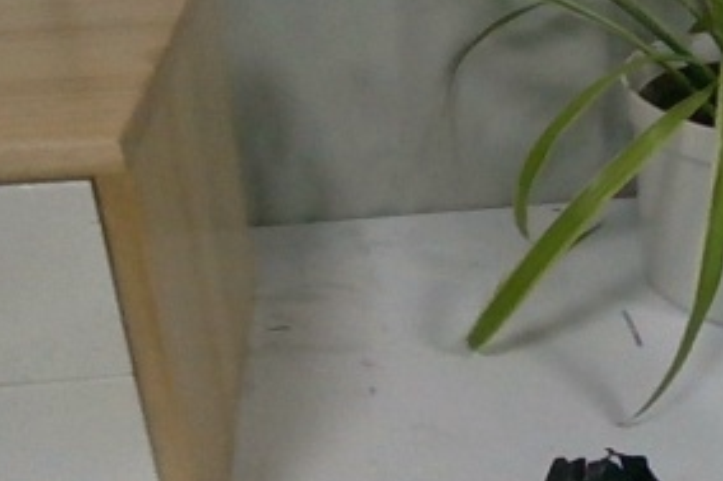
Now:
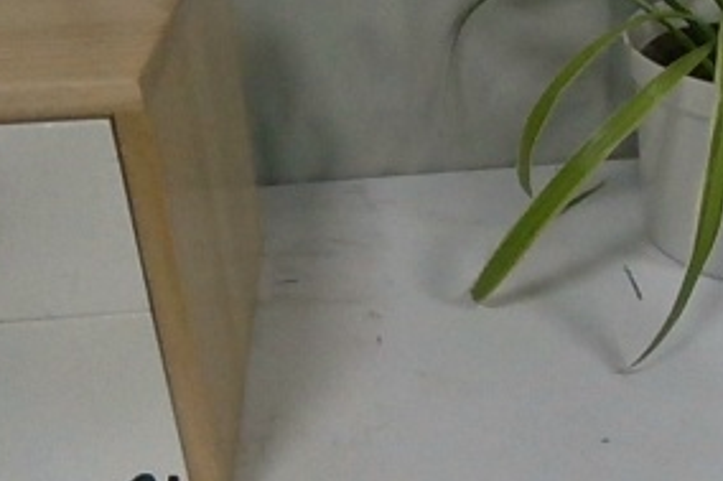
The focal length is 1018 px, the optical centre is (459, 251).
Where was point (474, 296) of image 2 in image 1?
[471, 344]
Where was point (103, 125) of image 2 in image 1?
[83, 187]
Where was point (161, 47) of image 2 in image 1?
[146, 103]
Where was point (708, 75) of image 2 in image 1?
[709, 119]
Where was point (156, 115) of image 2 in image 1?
[139, 174]
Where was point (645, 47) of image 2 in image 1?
[643, 88]
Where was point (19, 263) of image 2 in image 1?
out of view
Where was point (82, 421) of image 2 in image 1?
out of view
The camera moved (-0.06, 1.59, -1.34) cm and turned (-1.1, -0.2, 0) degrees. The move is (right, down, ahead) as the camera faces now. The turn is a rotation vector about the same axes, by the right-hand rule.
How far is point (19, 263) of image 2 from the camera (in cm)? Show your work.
Same point in image 1: out of view, so can't triangulate
Depth by eye ≈ 37.2 cm
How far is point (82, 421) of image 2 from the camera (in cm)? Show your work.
Same point in image 1: out of view, so can't triangulate
Depth by eye ≈ 41.4 cm
